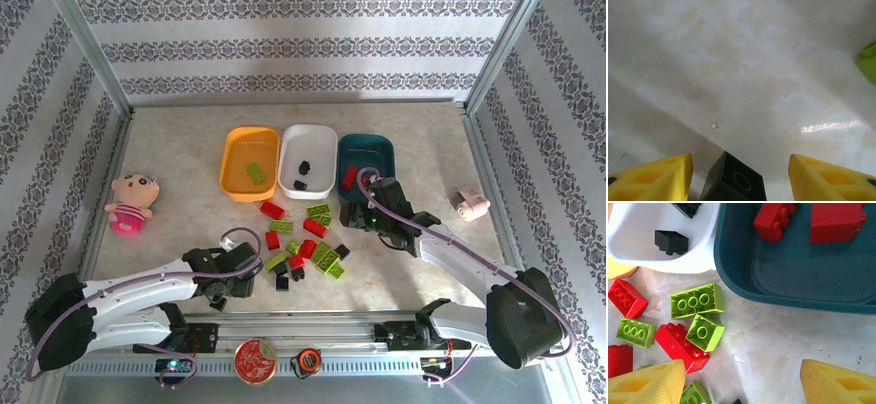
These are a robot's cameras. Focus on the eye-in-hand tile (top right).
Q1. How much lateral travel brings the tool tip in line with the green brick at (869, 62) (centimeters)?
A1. 6.9 cm right

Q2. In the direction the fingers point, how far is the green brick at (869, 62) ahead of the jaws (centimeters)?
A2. around 1.9 cm

